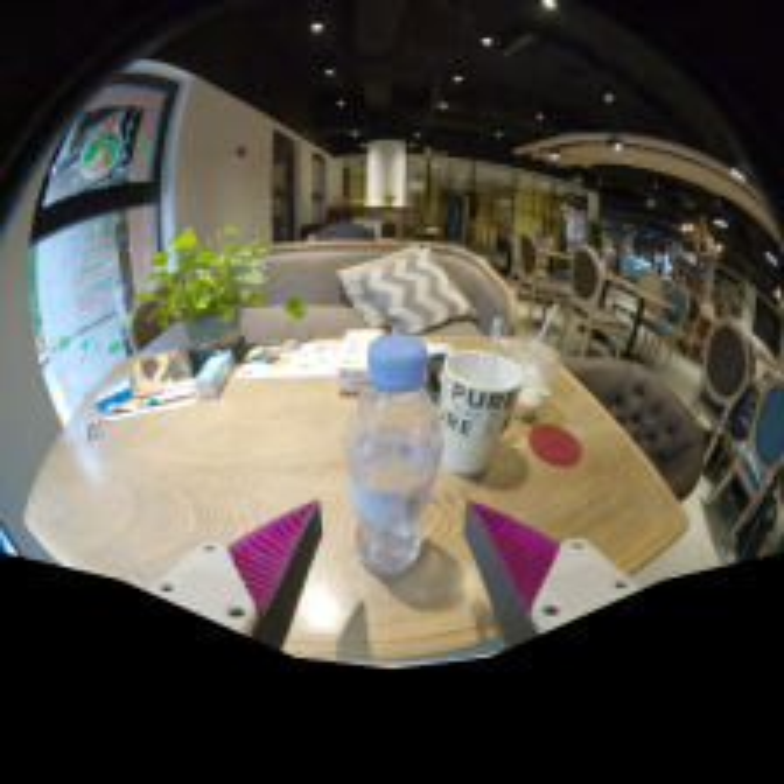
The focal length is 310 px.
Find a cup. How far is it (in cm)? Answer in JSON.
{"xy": [481, 390], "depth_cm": 29.2}
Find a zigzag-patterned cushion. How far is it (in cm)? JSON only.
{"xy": [414, 295], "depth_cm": 127.2}
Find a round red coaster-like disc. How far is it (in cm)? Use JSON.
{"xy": [554, 446], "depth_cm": 40.7}
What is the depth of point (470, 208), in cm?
538.3
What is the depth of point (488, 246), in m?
5.811
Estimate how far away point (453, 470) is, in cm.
36.7
